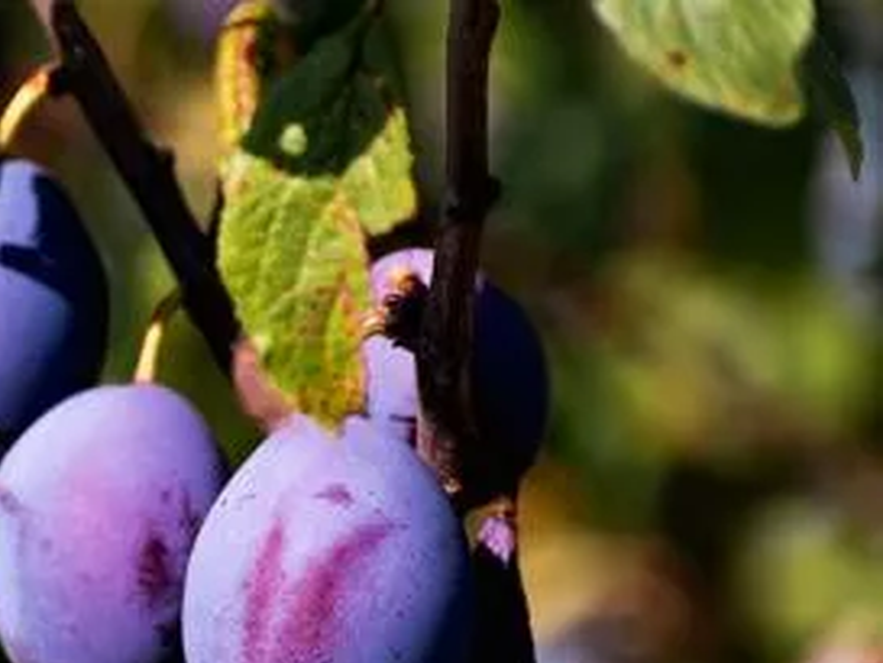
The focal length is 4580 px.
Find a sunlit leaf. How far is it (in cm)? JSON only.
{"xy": [315, 221], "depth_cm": 50.0}
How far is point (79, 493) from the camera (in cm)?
51.4
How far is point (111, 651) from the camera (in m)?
0.518
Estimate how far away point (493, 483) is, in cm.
51.4
